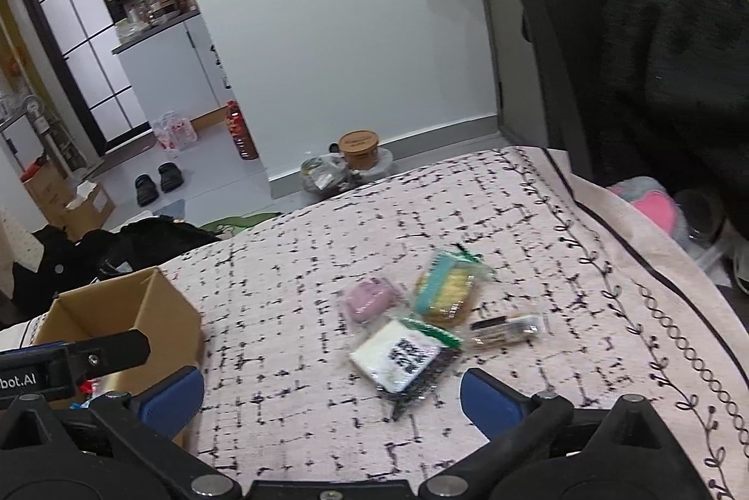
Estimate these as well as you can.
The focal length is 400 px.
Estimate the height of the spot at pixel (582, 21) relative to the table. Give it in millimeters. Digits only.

157

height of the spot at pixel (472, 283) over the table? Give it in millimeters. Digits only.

18

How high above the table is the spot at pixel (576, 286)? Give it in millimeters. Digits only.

0

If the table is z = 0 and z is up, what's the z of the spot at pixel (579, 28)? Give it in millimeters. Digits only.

152

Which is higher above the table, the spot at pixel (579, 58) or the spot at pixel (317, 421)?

spot at pixel (579, 58)

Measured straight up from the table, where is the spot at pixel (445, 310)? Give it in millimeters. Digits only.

17

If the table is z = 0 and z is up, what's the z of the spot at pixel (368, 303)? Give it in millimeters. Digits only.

19

